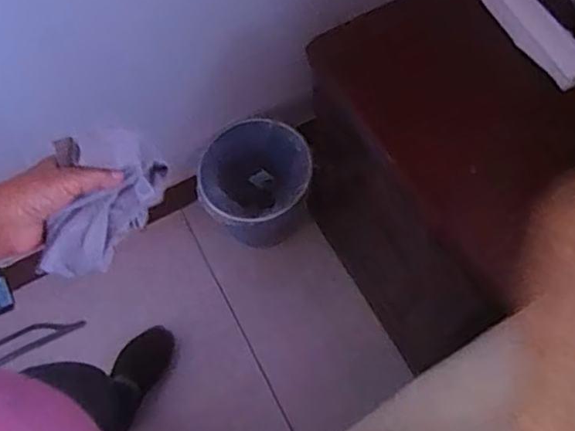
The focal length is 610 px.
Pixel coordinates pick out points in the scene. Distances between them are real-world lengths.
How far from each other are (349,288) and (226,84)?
0.510m

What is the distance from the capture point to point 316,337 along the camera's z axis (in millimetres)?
1300

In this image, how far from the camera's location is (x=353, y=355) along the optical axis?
1269mm

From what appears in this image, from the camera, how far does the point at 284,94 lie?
3.741 ft

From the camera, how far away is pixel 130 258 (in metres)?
1.321

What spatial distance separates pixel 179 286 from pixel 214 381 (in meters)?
0.214

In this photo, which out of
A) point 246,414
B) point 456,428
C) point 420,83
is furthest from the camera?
point 246,414

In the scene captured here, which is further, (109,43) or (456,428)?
(109,43)

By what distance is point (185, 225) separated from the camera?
4.384 ft

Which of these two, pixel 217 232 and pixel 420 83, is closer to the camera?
pixel 420 83

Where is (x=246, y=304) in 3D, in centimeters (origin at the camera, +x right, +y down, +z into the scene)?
(-9.4, 18.9, 133.2)

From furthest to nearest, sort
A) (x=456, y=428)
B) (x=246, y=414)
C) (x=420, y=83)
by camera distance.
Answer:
(x=246, y=414) → (x=420, y=83) → (x=456, y=428)

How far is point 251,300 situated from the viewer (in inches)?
52.44

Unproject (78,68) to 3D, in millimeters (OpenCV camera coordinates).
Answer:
(-329, -231, 929)

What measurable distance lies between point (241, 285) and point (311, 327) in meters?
0.175

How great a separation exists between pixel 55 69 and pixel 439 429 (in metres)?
0.727

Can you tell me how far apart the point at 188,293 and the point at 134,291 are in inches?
4.60

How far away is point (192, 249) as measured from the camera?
1.343 m

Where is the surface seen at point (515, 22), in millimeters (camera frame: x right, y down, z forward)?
(298, -258, 817)

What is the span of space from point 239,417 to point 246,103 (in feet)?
2.064

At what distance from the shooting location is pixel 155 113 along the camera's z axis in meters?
1.043

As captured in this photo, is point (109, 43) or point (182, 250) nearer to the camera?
point (109, 43)

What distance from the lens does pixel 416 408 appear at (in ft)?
2.343
